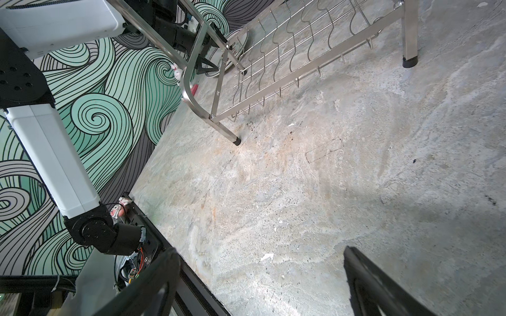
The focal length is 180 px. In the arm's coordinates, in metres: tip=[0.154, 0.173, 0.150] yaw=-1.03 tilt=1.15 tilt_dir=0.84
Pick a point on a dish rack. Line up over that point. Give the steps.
Dish rack: pixel (301, 44)
Going straight down, the gripper lands at: (332, 270)
Offset right in the image ≈ 0.030 m (measured in the arm's xy plane; from this camera angle, the point appears left of the landing spot)
Offset up in the image ≈ 0.416 m
Image right, in the arm's axes = (cos(yaw), sin(yaw)) = (cos(-1.03), sin(-1.03)) = (0.515, -0.857)
Image up, in the arm's axes = (-sin(yaw), cos(yaw)) = (0.857, 0.515)
Move = offset right × image right + offset up × image up = 0.030 × (0.515, -0.857) + 0.416 × (0.857, 0.515) = (0.372, 0.189) m
Target = tip + move = (0.154, 0.173) + (0.372, 0.189) = (0.526, 0.362) m
Distance to move = √(0.372² + 0.189²) = 0.417 m
Lined up to begin with (within 0.02 m)? 0.417 ≥ 0.02, so no
